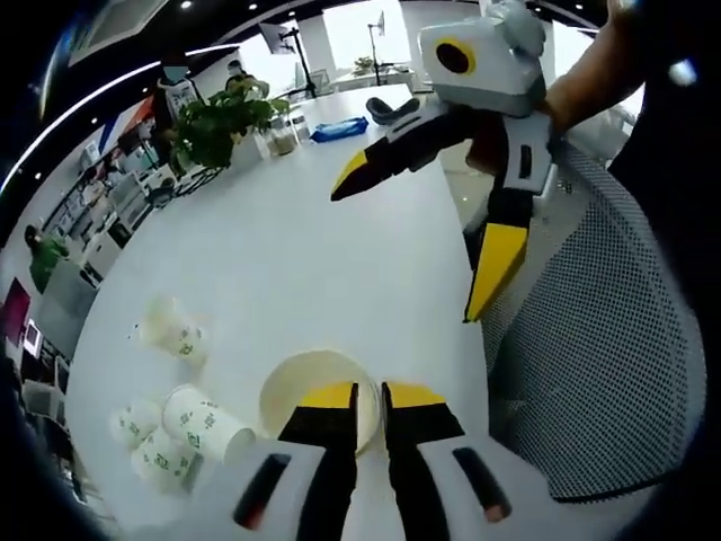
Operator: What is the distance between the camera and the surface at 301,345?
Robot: 9.6 in or so.
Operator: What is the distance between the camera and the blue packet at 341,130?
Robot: 24.2 in or so.
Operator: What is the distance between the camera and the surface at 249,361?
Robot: 9.4 in or so.
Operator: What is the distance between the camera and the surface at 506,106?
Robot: 4.0 in or so.
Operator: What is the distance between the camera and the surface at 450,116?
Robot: 6.0 in or so.
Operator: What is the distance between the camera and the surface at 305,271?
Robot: 12.2 in or so.
